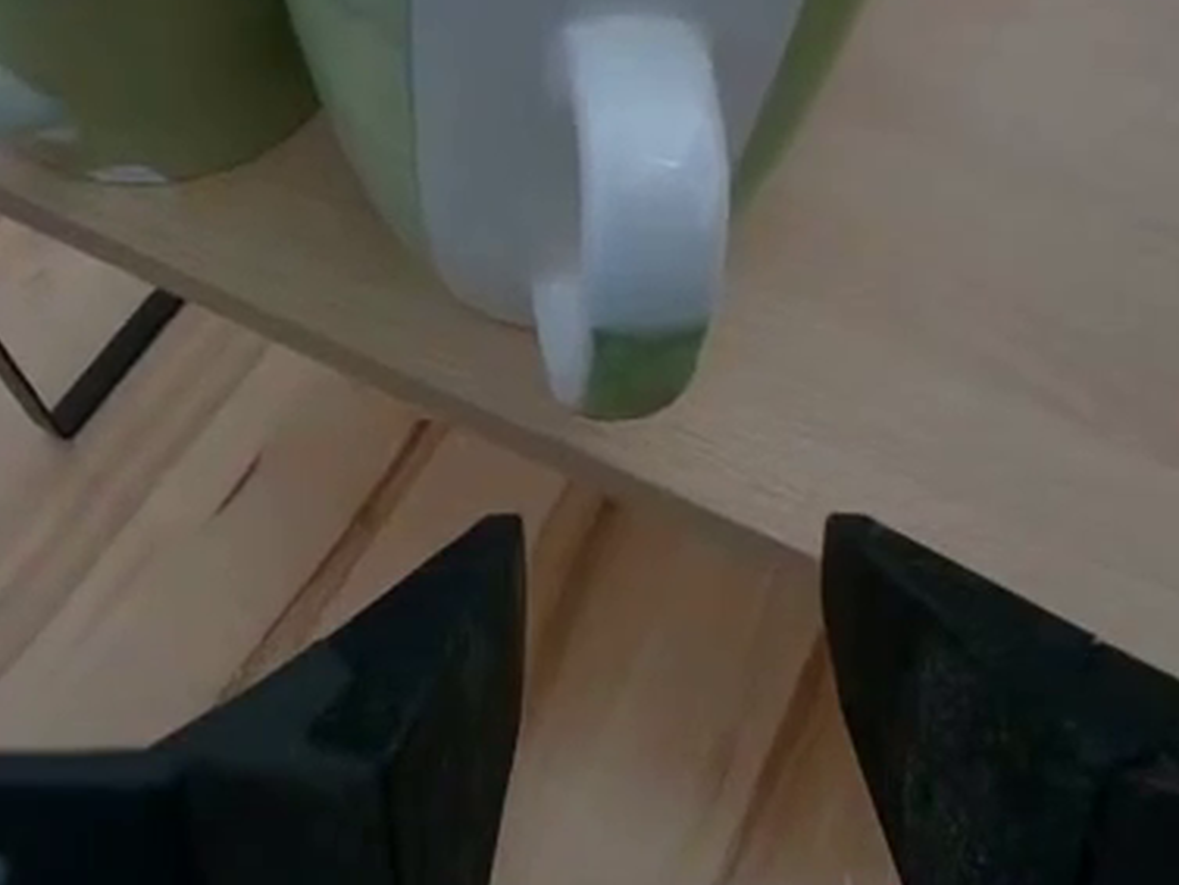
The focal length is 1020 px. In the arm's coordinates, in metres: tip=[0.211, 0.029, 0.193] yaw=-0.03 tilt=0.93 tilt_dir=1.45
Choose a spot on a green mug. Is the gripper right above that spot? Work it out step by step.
Green mug: at (589, 35)
Where the gripper would land: (543, 865)
Error right in the image ~ -0.014 m, after correcting for the viewing angle (in raw pixels, the point is right of the landing spot)
Error up in the image ~ 0.049 m
Image right, in the arm's axes = (cos(yaw), sin(yaw)) = (cos(-0.03), sin(-0.03)) = (1.000, -0.030)
Image up, in the arm's axes = (-sin(yaw), cos(yaw)) = (0.030, 1.000)
Move = error right * image right + error up * image up = -0.014 * (1.000, -0.030) + 0.049 * (0.030, 1.000) = (-0.013, 0.049) m
Goal = tip + move = (0.211, 0.029) + (-0.013, 0.049) = (0.198, 0.078) m
Length of the move = sqrt((-0.013)**2 + 0.049**2) = 0.051 m
Lined up (within 0.02 m)? 0.051 >= 0.02, so no
